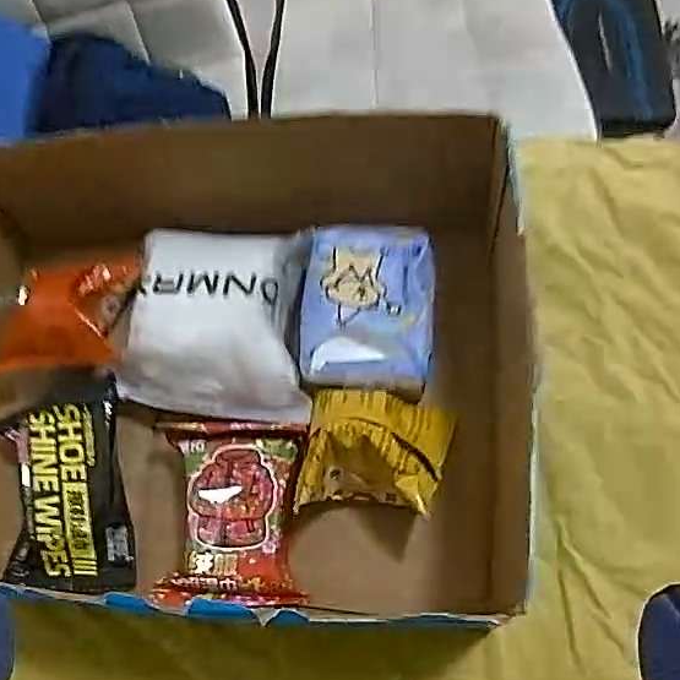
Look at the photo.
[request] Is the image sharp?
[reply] No, somewhat blurry
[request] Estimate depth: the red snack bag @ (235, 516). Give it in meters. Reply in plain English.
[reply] Close to 0.391 m.
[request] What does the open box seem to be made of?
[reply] Cardboard
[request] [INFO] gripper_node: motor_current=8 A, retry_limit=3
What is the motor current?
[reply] 8 A
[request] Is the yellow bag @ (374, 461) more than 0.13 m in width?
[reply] nope
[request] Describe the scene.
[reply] An open cardboard box holds six small packages, including orange, white, blue, black, red and yellow ones. The box sits on a wrinkled yellow cloth. Behind it are a pale padded surface and some dark blue items.
